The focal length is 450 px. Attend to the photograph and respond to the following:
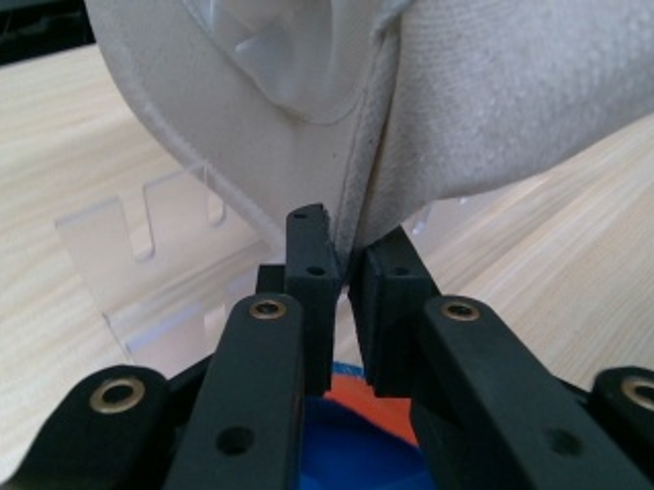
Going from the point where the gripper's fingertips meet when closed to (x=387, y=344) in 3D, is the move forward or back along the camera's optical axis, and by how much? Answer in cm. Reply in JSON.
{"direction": "back", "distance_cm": 2.2}

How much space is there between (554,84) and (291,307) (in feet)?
0.195

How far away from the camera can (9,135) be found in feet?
0.971

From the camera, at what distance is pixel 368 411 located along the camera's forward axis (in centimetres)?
13.7

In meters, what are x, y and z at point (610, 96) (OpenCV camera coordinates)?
(0.048, -0.025, 0.077)

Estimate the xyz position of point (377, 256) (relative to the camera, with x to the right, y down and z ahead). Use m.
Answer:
(0.010, 0.002, 0.092)

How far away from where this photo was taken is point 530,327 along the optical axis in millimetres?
231

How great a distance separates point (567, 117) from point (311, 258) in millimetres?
53

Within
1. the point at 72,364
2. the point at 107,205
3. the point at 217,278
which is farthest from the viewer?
the point at 217,278

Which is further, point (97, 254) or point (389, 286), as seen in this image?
point (97, 254)

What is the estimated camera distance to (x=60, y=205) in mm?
257

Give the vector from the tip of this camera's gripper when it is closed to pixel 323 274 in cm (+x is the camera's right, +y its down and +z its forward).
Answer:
(-0.1, 1.0, -2.3)

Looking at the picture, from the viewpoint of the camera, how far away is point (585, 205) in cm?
30.1

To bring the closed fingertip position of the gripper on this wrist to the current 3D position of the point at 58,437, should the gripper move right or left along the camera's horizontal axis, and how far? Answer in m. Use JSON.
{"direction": "left", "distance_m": 0.032}

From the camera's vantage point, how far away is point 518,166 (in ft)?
0.283

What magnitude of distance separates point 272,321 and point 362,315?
29 mm

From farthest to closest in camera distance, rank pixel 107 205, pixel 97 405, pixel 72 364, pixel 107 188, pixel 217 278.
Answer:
1. pixel 107 188
2. pixel 217 278
3. pixel 72 364
4. pixel 107 205
5. pixel 97 405

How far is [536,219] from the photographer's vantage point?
28.6cm

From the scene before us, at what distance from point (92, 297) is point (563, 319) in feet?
0.767

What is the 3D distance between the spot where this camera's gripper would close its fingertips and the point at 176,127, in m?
0.107

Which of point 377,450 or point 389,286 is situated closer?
point 389,286

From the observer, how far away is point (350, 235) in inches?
3.92

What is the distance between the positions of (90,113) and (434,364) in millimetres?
336

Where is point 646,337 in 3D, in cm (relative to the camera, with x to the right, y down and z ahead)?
(16.4, 4.8, 23.3)

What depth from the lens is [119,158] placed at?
29.0cm

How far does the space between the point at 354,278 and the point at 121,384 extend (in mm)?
59
